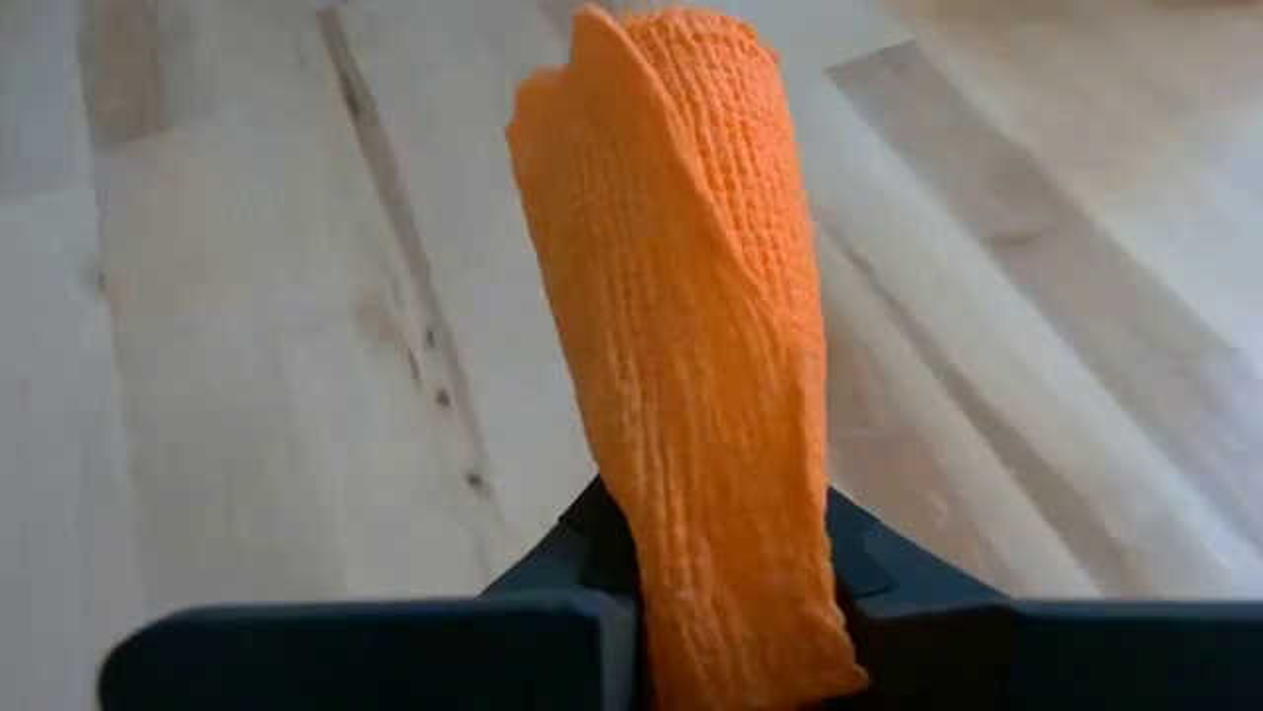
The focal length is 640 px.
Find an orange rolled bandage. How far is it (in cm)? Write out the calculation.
Location: (691, 376)
Endpoints: (574, 383), (822, 332)
Apparent span = √((822 − 574)² + (383 − 332)²) = 253 px
Physical span ≈ 3.0 cm
Distance = focal length × physical span / apparent span = 640 × 3.0 / 253 = 7.6 cm
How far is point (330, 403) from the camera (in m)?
0.191
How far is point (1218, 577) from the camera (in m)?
0.165
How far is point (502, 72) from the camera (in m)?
0.257
